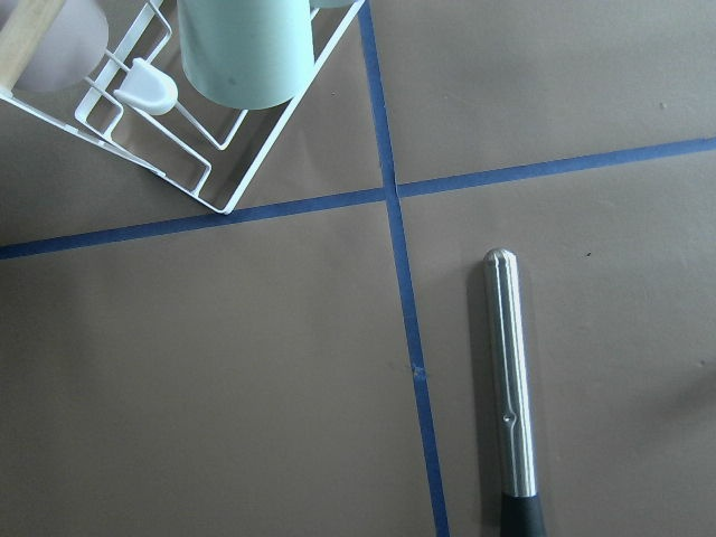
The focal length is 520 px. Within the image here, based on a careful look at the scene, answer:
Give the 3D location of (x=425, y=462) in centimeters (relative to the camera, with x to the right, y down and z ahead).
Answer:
(4.9, 14.0, 38.1)

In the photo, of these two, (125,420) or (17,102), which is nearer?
(17,102)

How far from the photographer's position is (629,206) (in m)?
0.38

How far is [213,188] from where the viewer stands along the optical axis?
38.1 cm

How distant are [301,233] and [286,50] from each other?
144 mm

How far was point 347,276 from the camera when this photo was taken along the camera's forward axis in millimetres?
381

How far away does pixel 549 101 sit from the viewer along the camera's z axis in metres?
0.38

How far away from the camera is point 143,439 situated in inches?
15.10

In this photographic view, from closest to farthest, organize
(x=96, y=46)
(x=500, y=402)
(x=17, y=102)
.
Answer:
(x=17, y=102)
(x=96, y=46)
(x=500, y=402)

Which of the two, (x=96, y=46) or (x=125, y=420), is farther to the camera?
(x=125, y=420)

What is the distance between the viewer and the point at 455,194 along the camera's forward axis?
0.38 metres

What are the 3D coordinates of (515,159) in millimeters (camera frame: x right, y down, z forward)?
(114, -82, 379)

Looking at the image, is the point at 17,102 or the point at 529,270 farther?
the point at 529,270

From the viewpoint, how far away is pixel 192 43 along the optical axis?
262 millimetres

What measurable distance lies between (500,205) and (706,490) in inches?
10.15

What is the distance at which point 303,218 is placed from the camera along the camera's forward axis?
38.2 cm

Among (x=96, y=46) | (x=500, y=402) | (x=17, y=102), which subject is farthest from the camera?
(x=500, y=402)

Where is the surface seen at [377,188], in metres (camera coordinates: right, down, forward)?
(0.014, -0.061, 0.381)

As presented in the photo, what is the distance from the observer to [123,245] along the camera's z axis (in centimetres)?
38.3

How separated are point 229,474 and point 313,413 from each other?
3.03 inches

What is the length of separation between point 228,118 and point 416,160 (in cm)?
14.0

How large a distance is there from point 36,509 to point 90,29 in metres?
0.34

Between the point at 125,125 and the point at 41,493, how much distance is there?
28.0 centimetres
